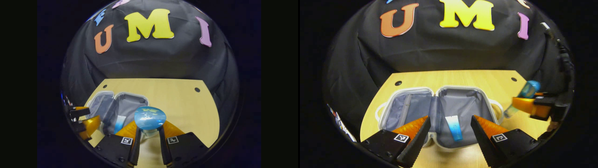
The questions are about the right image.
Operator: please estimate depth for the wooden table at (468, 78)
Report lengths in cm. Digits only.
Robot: 51.0
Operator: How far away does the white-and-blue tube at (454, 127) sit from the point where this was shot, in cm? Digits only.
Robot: 25.6
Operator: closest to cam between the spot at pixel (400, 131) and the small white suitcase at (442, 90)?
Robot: spot at pixel (400, 131)
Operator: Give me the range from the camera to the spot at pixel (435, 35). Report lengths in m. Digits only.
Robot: 0.404
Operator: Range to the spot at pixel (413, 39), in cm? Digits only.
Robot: 41.2
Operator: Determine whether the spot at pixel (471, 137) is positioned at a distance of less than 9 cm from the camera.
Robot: Nope.
